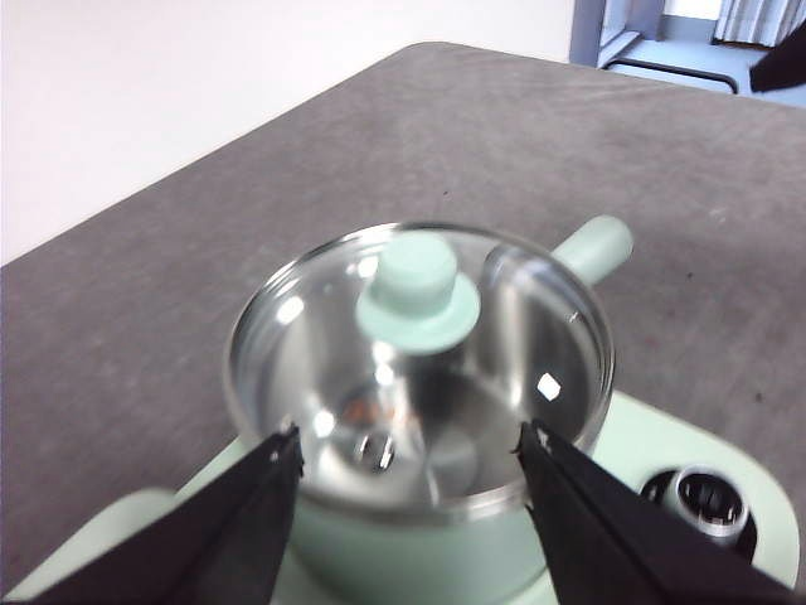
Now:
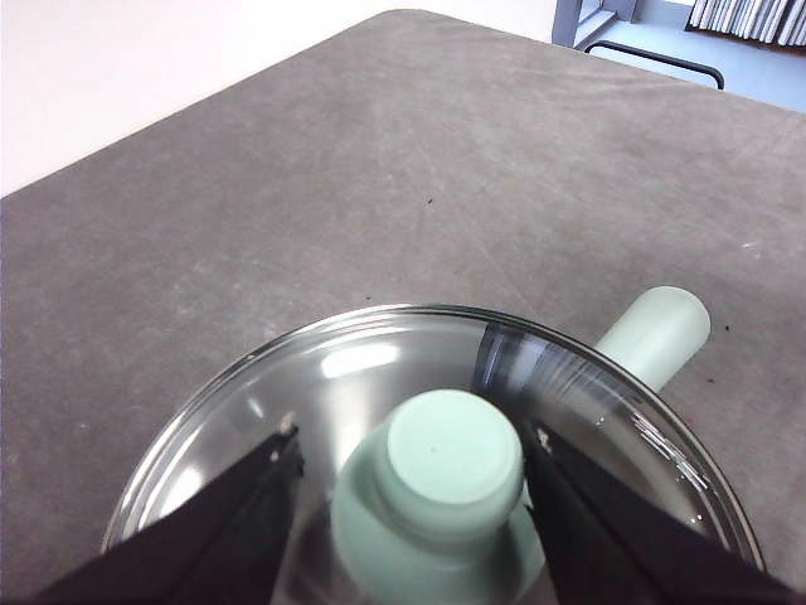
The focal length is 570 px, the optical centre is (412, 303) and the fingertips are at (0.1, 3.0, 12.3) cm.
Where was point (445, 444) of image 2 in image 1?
[413, 251]
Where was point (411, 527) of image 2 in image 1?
[397, 297]
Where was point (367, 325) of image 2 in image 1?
[383, 241]
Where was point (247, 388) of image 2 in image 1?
[313, 274]
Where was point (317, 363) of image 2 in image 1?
[352, 262]
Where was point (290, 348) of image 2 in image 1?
[336, 253]
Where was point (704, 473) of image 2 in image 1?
[589, 304]
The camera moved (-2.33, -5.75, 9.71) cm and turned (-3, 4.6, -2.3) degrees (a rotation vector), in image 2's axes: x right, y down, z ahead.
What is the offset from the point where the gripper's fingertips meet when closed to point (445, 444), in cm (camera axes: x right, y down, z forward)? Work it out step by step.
Same point in image 1: (413, 251)
Lens distortion: small
With the camera's turn undone = (413, 251) rotated by (3, -4.6, 2.3) degrees = (370, 220)
Parallax in y = 220 - 444 = -224 px
Pixels from centre = 220 - 303 = -83 px
Depth = (focal length * move down - pixels from centre * move ahead) / parallax = (570 * (-5.75) - (-83) * 9.71) / (-224) = (-3277.5 - (-805.93)) / (-224) = -2471.57 / (-224) = 11.0 cm
Right of the camera = (x - centre x) * depth / focal length = (445 - 412) * 11.0 / 570 = 0.6 cm
Down from the camera = (y - centre y) * depth / focal length = (444 - 303) * 11.0 / 570 = 2.7 cm
From the fingertips = (right, down, depth) - fingertips = (0.6, 2.7, 11.0) - (0.1, 3.0, 12.3) = (0.5, -0.3, -1.3) cm
Would closing now pinch that exact spot? yes
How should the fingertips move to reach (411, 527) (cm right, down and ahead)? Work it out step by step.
Same point in image 1: (397, 297)
Lens distortion: small
With the camera's turn undone = (397, 297) rotated by (3, -4.6, 2.3) degrees = (352, 265)
Parallax in y = 265 - 527 = -262 px
Pixels from centre = 265 - 303 = -38 px
Depth = (focal length * move down - pixels from centre * move ahead) / parallax = (570 * (-5.75) - (-38) * 9.71) / (-262) = (-3277.5 - (-368.98)) / (-262) = -2908.52 / (-262) = 11.1 cm
Right of the camera = (x - centre x) * depth / focal length = (411 - 412) * 11.1 / 570 = 0.0 cm
Down from the camera = (y - centre y) * depth / focal length = (527 - 303) * 11.1 / 570 = 4.4 cm
From the fingertips = (right, down, depth) - fingertips = (0.0, 4.4, 11.1) - (0.1, 3.0, 12.3) = (-0.1, 1.4, -1.2) cm
Would closing now pinch that exact spot? yes
